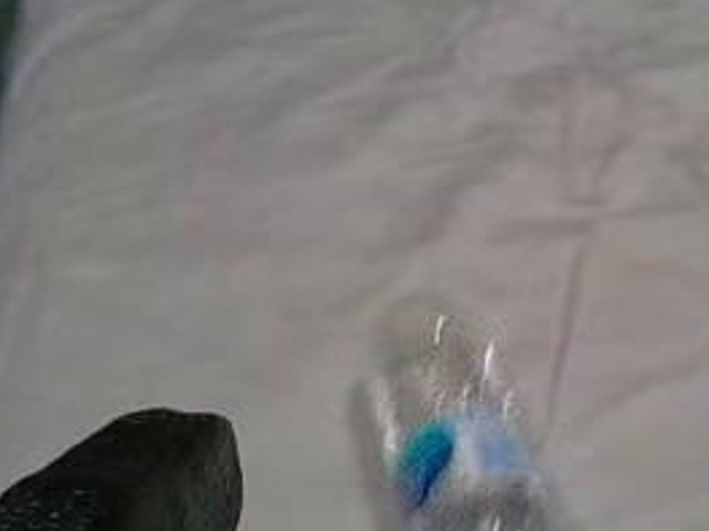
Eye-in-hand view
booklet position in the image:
not in the image
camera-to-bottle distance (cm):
38.3
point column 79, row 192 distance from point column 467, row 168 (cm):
23.2
